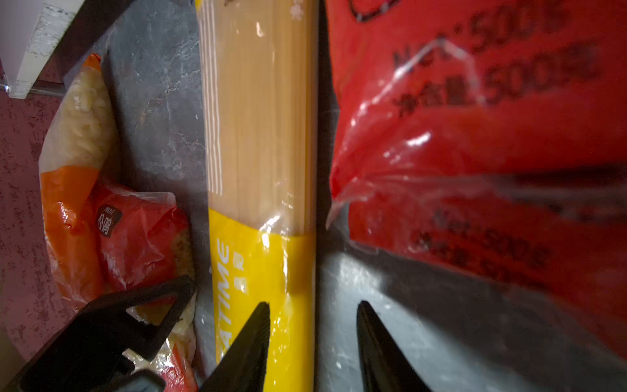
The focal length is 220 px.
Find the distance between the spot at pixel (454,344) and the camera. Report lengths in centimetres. 8.9cm
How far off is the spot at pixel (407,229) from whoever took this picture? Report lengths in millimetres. 68mm
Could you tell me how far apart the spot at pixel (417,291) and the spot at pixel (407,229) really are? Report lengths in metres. 0.042m
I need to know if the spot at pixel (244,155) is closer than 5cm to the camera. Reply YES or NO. NO
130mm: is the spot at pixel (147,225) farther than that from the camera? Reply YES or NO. YES
